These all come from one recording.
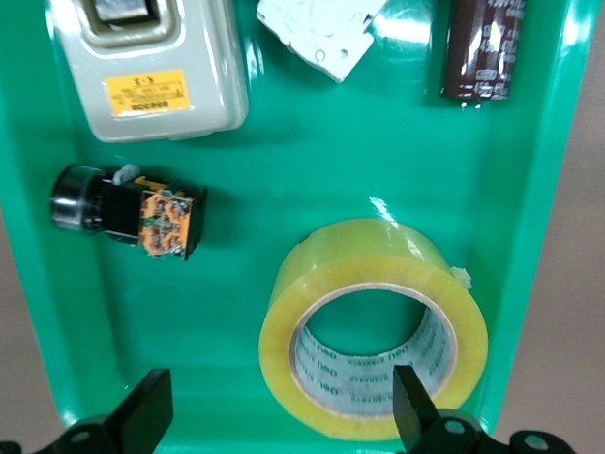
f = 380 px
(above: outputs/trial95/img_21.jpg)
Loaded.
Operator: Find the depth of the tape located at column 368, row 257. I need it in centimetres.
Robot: The tape located at column 368, row 257 appears at a camera distance of 16.6 centimeters.
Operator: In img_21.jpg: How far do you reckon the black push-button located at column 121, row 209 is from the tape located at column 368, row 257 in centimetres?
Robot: The distance from the black push-button located at column 121, row 209 to the tape located at column 368, row 257 is 11.9 centimeters.
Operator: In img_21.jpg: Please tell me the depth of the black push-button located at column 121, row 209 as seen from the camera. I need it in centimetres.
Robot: The depth of the black push-button located at column 121, row 209 is 18.0 centimeters.
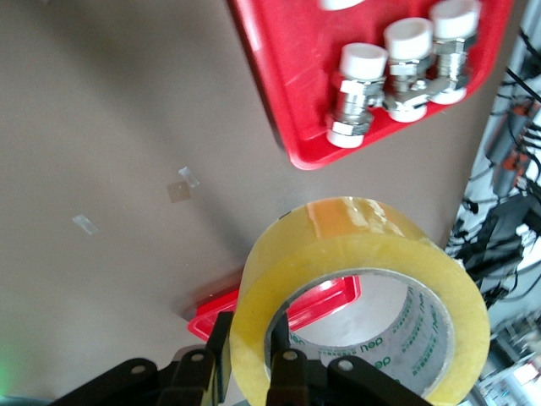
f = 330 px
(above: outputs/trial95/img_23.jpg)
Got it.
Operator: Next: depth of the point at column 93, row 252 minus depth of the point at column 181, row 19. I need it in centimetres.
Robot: The difference in camera distance, the point at column 93, row 252 minus the point at column 181, row 19, is 15.4 centimeters.
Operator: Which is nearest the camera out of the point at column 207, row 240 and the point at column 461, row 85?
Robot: Measured from the camera, the closer of the point at column 207, row 240 and the point at column 461, row 85 is the point at column 461, row 85.
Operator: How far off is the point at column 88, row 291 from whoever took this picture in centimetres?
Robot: Along the camera's viewing axis, the point at column 88, row 291 is 47.1 centimeters out.
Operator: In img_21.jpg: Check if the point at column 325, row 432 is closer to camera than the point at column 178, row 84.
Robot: no
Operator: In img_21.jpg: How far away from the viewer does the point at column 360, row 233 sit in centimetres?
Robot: The range from the camera to the point at column 360, row 233 is 19.0 centimeters.
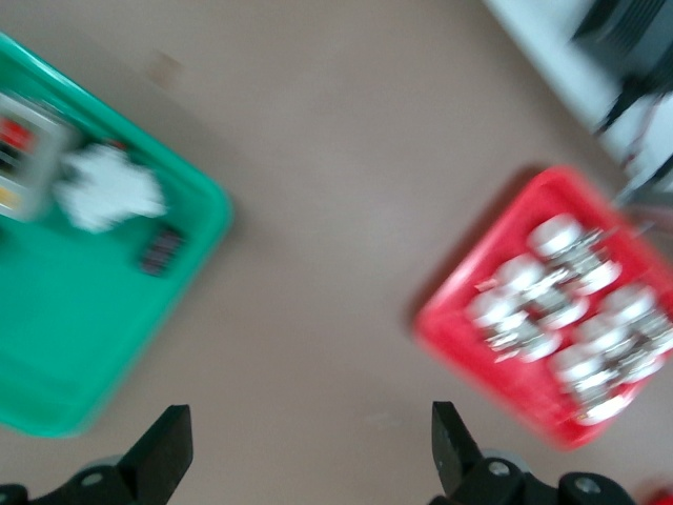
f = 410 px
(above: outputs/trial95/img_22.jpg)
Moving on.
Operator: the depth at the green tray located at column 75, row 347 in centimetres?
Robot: The green tray located at column 75, row 347 has a depth from the camera of 44.3 centimeters.
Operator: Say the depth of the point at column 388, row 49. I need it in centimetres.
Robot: The distance from the camera to the point at column 388, row 49 is 42.3 centimeters.
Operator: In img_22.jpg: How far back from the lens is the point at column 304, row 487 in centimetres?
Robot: The point at column 304, row 487 sits 54.0 centimeters from the camera.
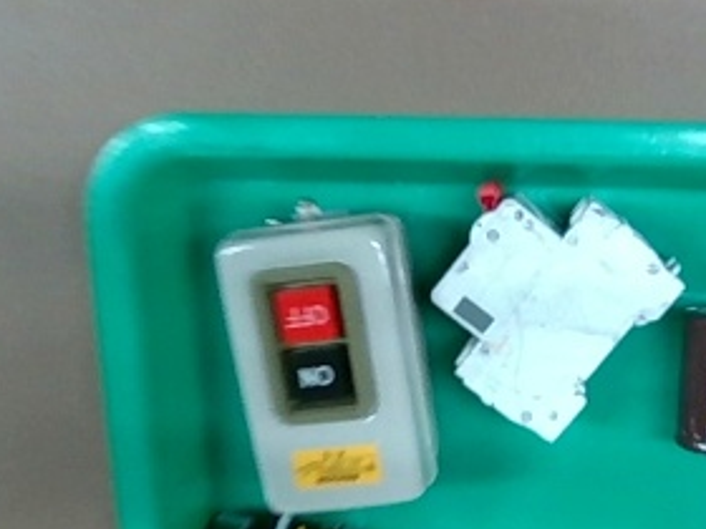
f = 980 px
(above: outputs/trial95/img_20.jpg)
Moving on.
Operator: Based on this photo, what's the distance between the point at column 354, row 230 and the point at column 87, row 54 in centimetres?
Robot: Taking depth into account, the point at column 354, row 230 and the point at column 87, row 54 are 12.7 centimeters apart.
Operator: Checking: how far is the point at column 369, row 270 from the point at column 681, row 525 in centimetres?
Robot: The actual distance between the point at column 369, row 270 and the point at column 681, row 525 is close to 16.5 centimeters.
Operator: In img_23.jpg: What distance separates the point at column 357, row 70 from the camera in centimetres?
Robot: The point at column 357, row 70 lies at roughly 30.9 centimeters from the camera.
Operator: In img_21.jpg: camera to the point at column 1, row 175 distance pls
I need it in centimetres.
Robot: Seen from the camera, the point at column 1, row 175 lies at a depth of 17.5 centimeters.
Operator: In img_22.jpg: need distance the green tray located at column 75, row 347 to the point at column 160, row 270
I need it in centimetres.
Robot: The distance of the green tray located at column 75, row 347 from the point at column 160, row 270 is about 13.6 centimeters.
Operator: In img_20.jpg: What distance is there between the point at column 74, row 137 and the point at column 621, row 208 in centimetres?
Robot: The Euclidean distance from the point at column 74, row 137 to the point at column 621, row 208 measures 20.1 centimeters.
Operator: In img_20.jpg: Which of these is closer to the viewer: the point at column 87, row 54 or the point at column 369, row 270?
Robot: Checking the point at column 87, row 54 against the point at column 369, row 270, the one with less depth is the point at column 369, row 270.
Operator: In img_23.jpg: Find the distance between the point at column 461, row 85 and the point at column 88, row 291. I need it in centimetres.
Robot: Going straight from the point at column 461, row 85 to the point at column 88, row 291 covers 55.3 centimeters.
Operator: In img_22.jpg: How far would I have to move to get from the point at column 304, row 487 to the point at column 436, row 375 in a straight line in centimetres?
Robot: Between the point at column 304, row 487 and the point at column 436, row 375, the distance is 23.2 centimeters.
